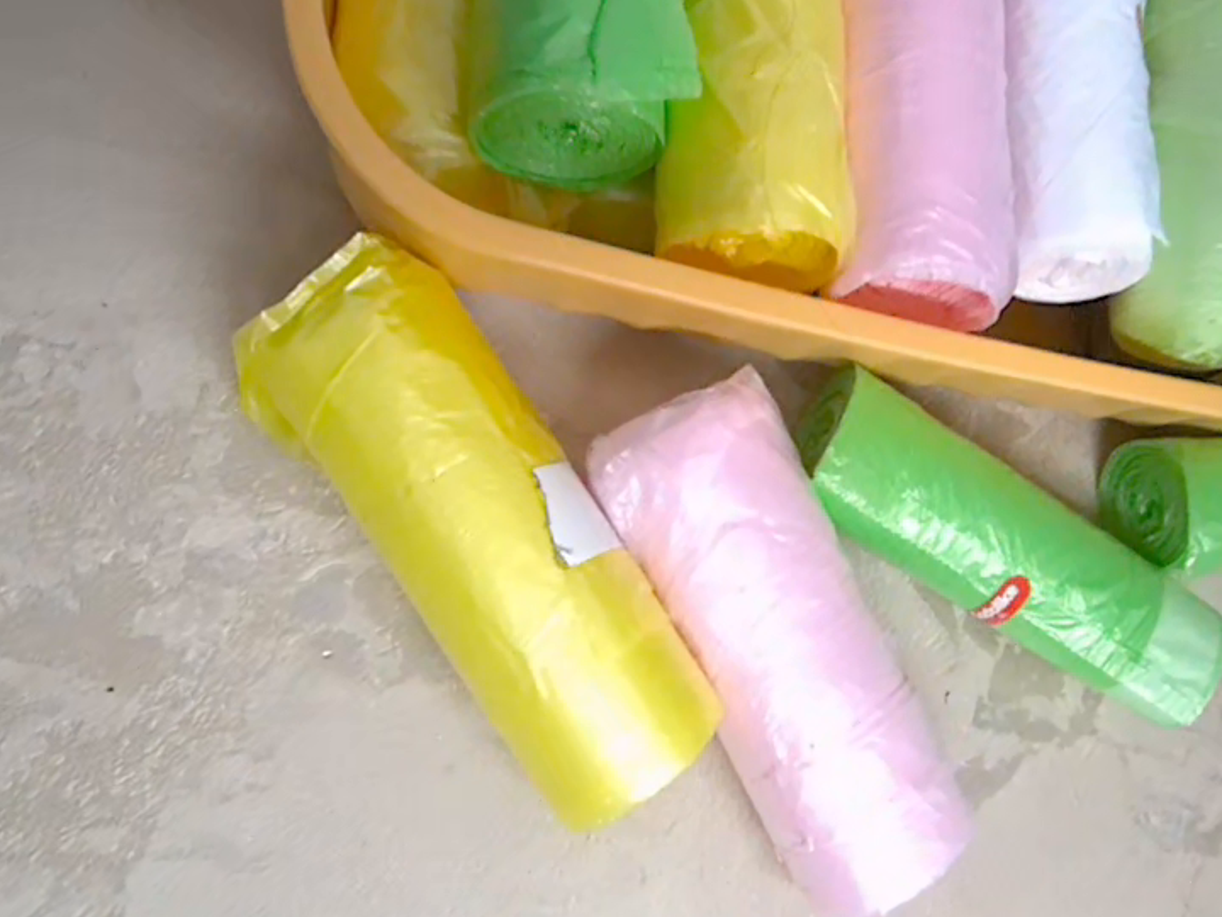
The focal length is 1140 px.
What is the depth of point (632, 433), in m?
0.28
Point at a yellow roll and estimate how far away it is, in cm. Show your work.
Pixel: (364, 362)
Edges: (300, 285), (676, 774)
Apparent size = sqrt((676 - 300)^2 + (774 - 285)^2) = 617 px
Actual size ≈ 13.4 cm
Depth = focal length * actual size / apparent size = 1140 * 13.4 / 617 = 24.8 cm
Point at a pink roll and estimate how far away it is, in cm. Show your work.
Pixel: (693, 476)
Edges: (663, 406), (909, 898)
Apparent size = sqrt((909 - 663)^2 + (898 - 406)^2) = 550 px
Actual size ≈ 13.2 cm
Depth = focal length * actual size / apparent size = 1140 * 13.2 / 550 = 27.4 cm
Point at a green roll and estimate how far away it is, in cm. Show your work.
Pixel: (930, 503)
Edges: (970, 612), (1048, 497)
Apparent size = sqrt((1048 - 970)^2 + (612 - 497)^2) = 139 px
Actual size ≈ 3.8 cm
Depth = focal length * actual size / apparent size = 1140 * 3.8 / 139 = 31.2 cm
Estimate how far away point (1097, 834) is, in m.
0.36
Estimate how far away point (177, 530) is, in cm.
27.2
